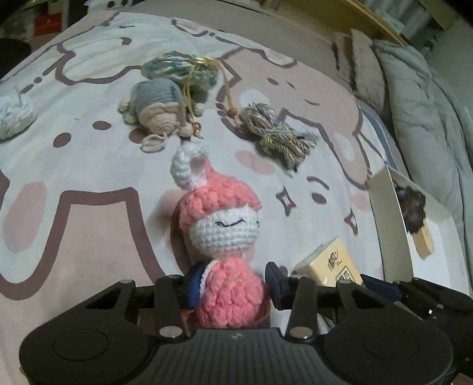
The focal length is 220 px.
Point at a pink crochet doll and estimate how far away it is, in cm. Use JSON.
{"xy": [220, 207], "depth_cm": 12.5}
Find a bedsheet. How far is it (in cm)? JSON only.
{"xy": [87, 205], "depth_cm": 14.4}
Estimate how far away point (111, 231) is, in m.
0.144
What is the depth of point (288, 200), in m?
0.229
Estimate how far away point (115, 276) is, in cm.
13.2
